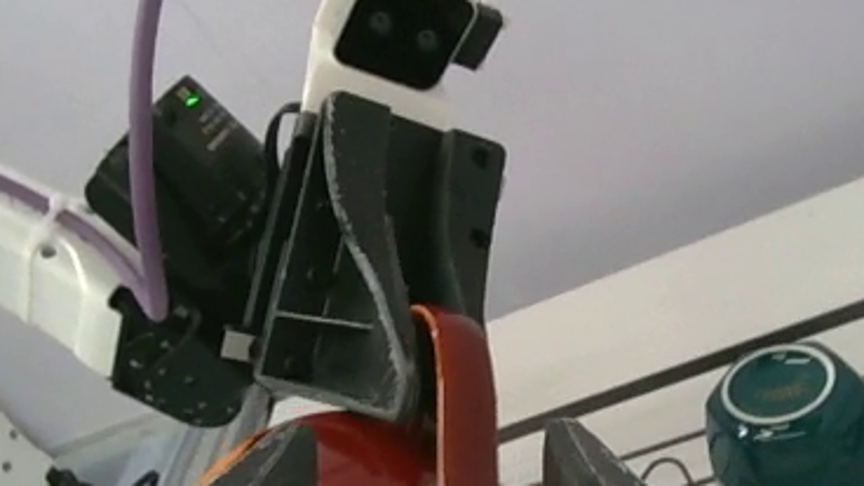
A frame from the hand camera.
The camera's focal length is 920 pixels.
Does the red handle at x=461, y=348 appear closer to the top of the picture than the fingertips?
Yes
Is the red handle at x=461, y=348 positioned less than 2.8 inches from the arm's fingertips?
No
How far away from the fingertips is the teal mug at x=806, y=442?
26.4 centimeters
